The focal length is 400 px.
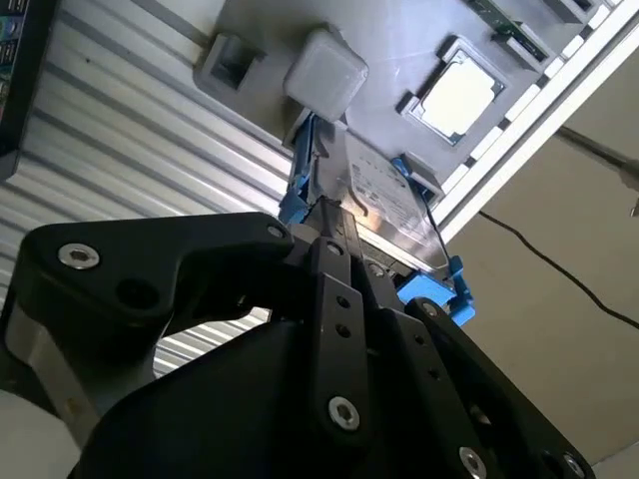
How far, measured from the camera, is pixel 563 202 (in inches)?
50.83

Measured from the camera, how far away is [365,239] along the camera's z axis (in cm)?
19.5

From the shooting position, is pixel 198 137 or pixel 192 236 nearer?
pixel 192 236

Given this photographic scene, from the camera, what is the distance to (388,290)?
4.67 inches

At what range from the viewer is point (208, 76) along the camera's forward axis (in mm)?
294

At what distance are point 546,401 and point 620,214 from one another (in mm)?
1083

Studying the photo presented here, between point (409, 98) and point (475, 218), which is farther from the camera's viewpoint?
point (475, 218)

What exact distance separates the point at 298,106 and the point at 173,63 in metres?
0.100

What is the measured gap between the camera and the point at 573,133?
0.624m

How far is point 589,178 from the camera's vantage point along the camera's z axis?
1.245 meters

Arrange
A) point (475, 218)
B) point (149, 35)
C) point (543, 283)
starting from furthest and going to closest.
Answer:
point (543, 283), point (475, 218), point (149, 35)

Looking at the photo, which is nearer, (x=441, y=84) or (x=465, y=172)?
(x=441, y=84)

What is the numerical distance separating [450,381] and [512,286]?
158.2 centimetres

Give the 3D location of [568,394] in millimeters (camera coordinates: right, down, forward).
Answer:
(1220, 765, 1902)

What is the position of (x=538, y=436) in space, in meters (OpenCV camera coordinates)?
(0.047, 0.043, 0.084)

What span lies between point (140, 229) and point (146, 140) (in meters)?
0.279

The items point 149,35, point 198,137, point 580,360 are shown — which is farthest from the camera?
point 580,360

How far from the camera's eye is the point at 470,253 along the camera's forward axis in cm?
139.5

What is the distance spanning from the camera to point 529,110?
0.318 meters

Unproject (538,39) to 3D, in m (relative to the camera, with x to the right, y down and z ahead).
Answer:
(0.150, -0.135, 0.266)

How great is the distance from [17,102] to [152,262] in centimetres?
33.2

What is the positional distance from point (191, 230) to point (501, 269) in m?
1.527

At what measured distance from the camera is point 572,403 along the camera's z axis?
6.383 ft
